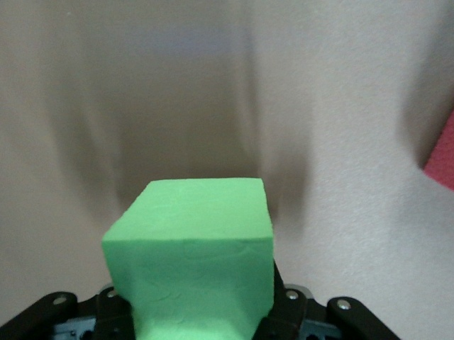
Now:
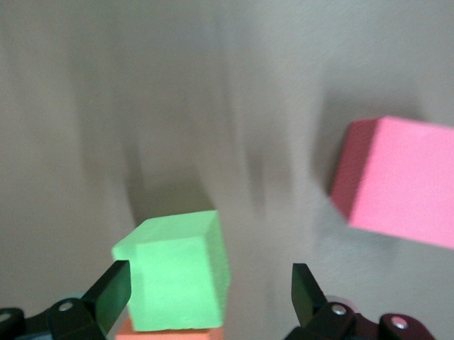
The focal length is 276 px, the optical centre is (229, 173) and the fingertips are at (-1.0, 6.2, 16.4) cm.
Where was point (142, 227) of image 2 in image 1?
[148, 195]
